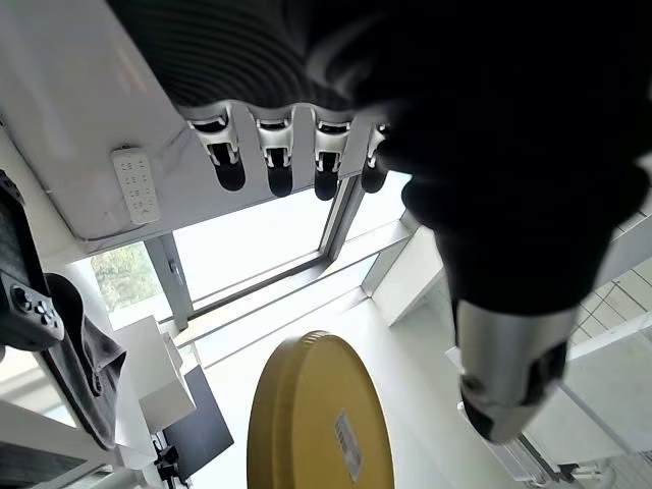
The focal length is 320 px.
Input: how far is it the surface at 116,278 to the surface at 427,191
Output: 1.437 m
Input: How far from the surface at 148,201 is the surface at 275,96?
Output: 0.837 m
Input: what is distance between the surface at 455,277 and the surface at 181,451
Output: 1.384 m
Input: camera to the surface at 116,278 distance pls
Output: 1.223 m
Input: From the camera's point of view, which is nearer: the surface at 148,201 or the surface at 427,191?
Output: The surface at 427,191
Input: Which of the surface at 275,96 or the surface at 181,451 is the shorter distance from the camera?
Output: The surface at 275,96
